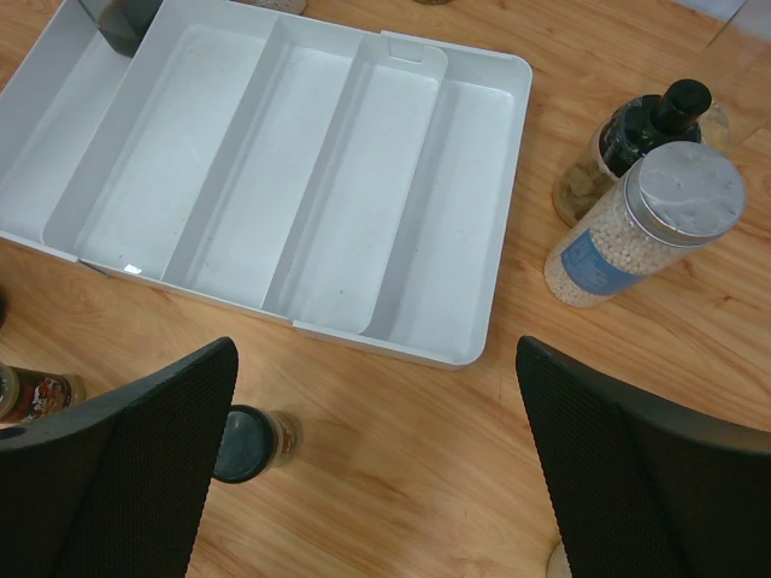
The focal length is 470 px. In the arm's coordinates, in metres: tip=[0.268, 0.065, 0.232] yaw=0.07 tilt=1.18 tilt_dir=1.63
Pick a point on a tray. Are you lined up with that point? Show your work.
Tray: at (306, 174)
Spot straight below the gripper: (375, 402)
Error right in the picture ~ -0.060 m
Error up in the picture ~ 0.193 m
Picture right, in the arm's axes = (cos(yaw), sin(yaw)) = (cos(0.07), sin(0.07)) = (0.998, 0.070)
Picture up, in the arm's axes = (-sin(yaw), cos(yaw)) = (-0.070, 0.998)
Move = error right * picture right + error up * picture up = -0.060 * (0.998, 0.070) + 0.193 * (-0.070, 0.998) = (-0.073, 0.188) m
Target = tip + move = (0.268, 0.065) + (-0.073, 0.188) = (0.195, 0.253) m
Distance to move = sqrt((-0.073)**2 + 0.188**2) = 0.202 m
Lined up (within 0.02 m)? 0.202 >= 0.02, so no
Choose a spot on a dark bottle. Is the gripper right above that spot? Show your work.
Dark bottle: at (124, 21)
Spot straight below the gripper: (375, 402)
Error right in the picture ~ -0.222 m
Error up in the picture ~ 0.325 m
Picture right, in the arm's axes = (cos(yaw), sin(yaw)) = (cos(0.07), sin(0.07)) = (0.998, 0.070)
Picture up, in the arm's axes = (-sin(yaw), cos(yaw)) = (-0.070, 0.998)
Move = error right * picture right + error up * picture up = -0.222 * (0.998, 0.070) + 0.325 * (-0.070, 0.998) = (-0.244, 0.309) m
Target = tip + move = (0.268, 0.065) + (-0.244, 0.309) = (0.024, 0.374) m
Distance to move = sqrt((-0.244)**2 + 0.309**2) = 0.394 m
Lined up (within 0.02 m)? 0.394 >= 0.02, so no
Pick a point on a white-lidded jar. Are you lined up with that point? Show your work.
White-lidded jar: at (681, 195)
Spot straight below the gripper: (375, 402)
Error right in the picture ~ 0.159 m
Error up in the picture ~ 0.092 m
Picture right, in the arm's axes = (cos(yaw), sin(yaw)) = (cos(0.07), sin(0.07)) = (0.998, 0.070)
Picture up, in the arm's axes = (-sin(yaw), cos(yaw)) = (-0.070, 0.998)
Move = error right * picture right + error up * picture up = 0.159 * (0.998, 0.070) + 0.092 * (-0.070, 0.998) = (0.152, 0.103) m
Target = tip + move = (0.268, 0.065) + (0.152, 0.103) = (0.420, 0.168) m
Distance to move = sqrt(0.152**2 + 0.103**2) = 0.184 m
Lined up (within 0.02 m)? 0.184 >= 0.02, so no
